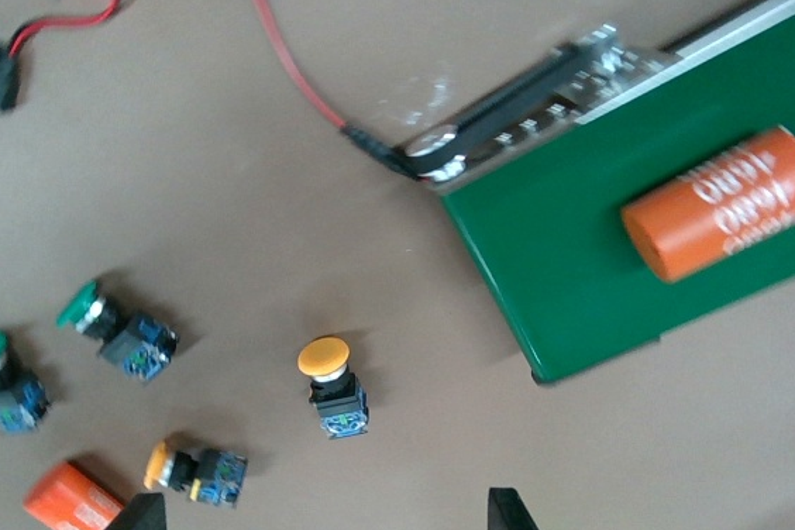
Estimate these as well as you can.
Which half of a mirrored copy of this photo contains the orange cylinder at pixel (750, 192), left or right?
left
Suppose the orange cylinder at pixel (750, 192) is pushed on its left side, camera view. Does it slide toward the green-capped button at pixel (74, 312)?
no
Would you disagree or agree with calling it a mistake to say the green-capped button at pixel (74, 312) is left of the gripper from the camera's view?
disagree
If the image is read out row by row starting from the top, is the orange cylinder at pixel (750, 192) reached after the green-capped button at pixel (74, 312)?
no
